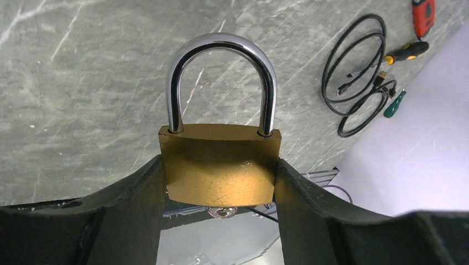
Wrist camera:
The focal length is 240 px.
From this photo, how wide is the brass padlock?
0.054 m.
